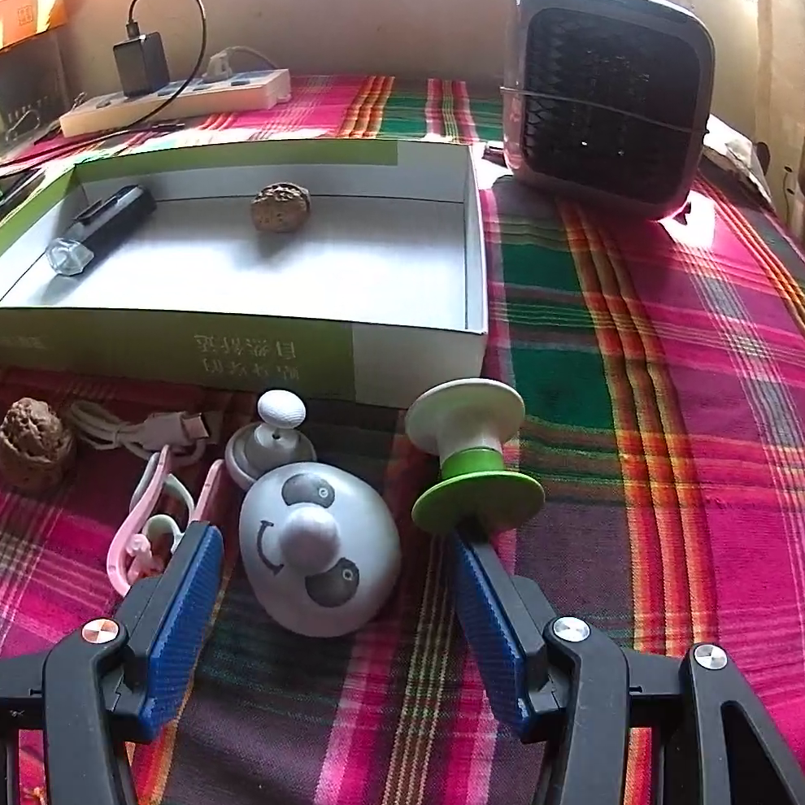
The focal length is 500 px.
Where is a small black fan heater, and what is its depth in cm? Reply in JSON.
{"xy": [611, 97], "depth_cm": 18.9}
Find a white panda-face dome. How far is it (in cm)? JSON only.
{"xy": [318, 549], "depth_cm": 10.4}
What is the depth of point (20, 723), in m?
0.060
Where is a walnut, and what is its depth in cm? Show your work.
Location: (281, 207)
Opposite edges: (250, 208), (311, 208)
Size in pixels = 311 - 250 = 61 px
True size ~ 2.8 cm
Depth = focal length * true size / size in pixels = 500 * 2.8 / 61 = 23.0 cm
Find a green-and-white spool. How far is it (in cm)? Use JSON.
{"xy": [476, 455], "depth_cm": 11.7}
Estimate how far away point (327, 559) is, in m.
0.105
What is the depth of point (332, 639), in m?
0.116
